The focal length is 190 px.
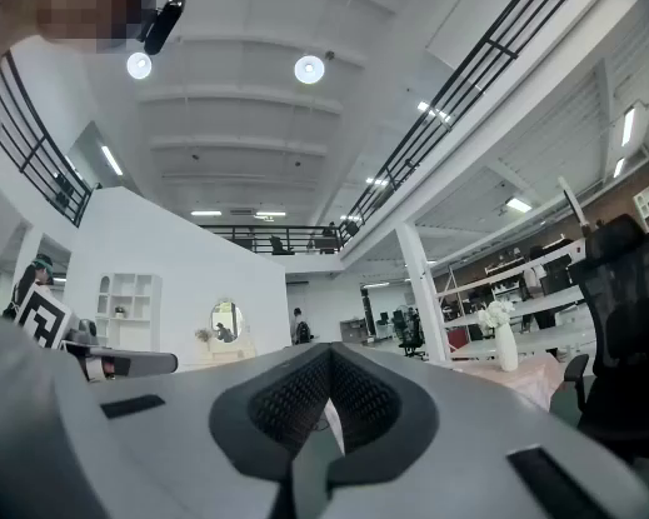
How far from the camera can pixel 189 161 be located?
16.187ft

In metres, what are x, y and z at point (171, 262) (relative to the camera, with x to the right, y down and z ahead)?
(-2.238, 0.059, 2.352)

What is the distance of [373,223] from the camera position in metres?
3.40

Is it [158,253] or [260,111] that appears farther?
[260,111]

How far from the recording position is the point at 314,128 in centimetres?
481.3

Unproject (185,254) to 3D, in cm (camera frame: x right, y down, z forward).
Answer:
(-208.7, -5.5, 248.6)

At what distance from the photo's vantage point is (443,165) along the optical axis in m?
1.93

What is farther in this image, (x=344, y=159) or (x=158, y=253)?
(x=344, y=159)

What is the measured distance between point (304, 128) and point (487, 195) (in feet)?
16.27

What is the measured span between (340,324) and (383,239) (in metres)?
2.99

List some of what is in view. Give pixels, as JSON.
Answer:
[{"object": "pink table", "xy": [550, 377]}]

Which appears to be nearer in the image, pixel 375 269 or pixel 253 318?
pixel 253 318

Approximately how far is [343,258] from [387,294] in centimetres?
232.6

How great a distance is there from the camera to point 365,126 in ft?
12.35

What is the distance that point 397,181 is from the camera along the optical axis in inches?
123.81

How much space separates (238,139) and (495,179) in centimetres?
625.7

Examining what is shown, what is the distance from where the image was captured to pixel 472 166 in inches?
63.31

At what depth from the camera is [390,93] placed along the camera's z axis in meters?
2.85
